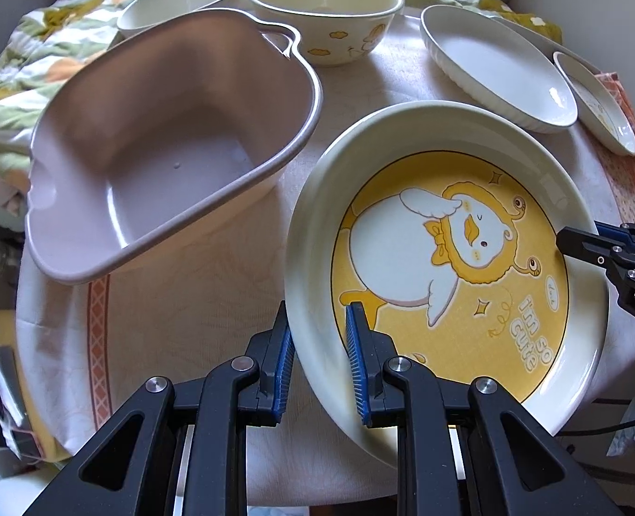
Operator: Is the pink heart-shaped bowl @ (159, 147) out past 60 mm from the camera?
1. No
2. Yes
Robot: 2
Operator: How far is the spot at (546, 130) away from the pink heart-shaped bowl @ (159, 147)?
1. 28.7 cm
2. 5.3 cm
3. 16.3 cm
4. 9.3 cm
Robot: 1
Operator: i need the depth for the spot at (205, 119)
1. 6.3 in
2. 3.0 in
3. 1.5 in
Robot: 1
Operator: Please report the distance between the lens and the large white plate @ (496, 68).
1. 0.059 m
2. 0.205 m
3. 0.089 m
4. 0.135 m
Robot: 2
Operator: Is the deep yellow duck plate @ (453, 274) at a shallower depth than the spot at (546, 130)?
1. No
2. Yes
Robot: 2
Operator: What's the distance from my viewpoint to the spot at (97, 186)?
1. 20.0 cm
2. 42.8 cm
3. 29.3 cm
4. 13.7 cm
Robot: 4
